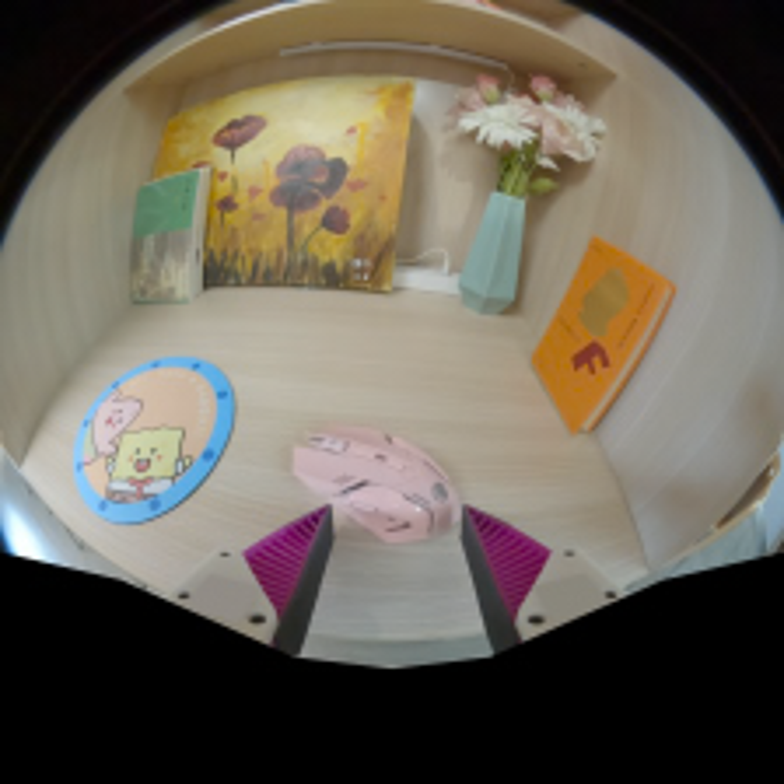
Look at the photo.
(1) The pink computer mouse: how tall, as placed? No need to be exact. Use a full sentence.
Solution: In this pose, the height of the pink computer mouse is 4 cm.
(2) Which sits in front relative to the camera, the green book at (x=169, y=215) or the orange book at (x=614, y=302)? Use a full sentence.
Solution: Of the orange book at (x=614, y=302) and the green book at (x=169, y=215), the one nearer the lens is the orange book.
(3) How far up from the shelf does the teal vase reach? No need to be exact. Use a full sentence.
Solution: As it sits, the teal vase is 19 cm tall.
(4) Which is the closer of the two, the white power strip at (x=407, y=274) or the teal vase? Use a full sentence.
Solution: Of the white power strip at (x=407, y=274) and the teal vase, the one in front from the camera's view is the teal vase.
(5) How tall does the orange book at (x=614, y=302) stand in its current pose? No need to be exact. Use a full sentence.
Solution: The orange book at (x=614, y=302) stands 18 cm high.
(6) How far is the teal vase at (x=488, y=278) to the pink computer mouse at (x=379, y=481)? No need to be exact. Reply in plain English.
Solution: Straight-line distance, the teal vase at (x=488, y=278) to the pink computer mouse at (x=379, y=481): 35 cm.
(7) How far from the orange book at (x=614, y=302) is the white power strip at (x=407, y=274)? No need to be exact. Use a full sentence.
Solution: The estimated distance from the orange book at (x=614, y=302) to the white power strip at (x=407, y=274) is 34 cm.
